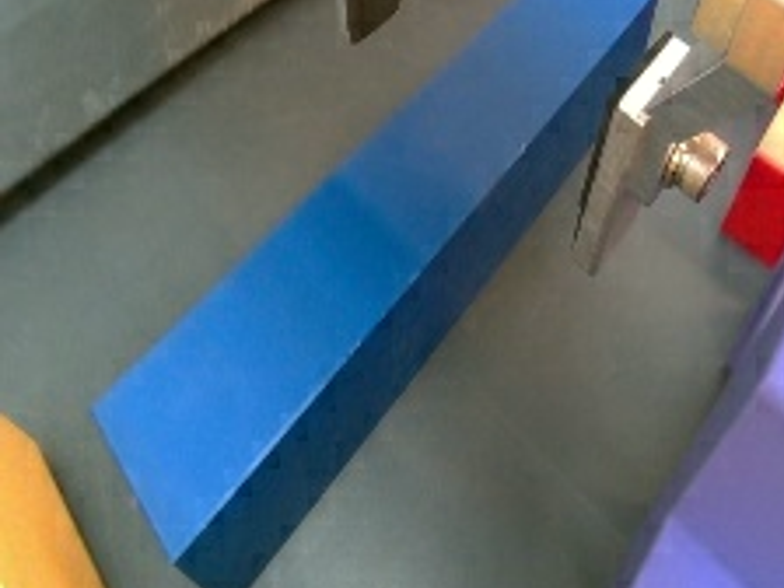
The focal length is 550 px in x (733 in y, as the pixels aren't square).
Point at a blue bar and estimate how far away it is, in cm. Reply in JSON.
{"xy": [239, 418], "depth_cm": 12.3}
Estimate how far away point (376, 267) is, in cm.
14.1
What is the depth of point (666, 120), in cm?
10.9
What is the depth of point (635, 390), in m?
0.163
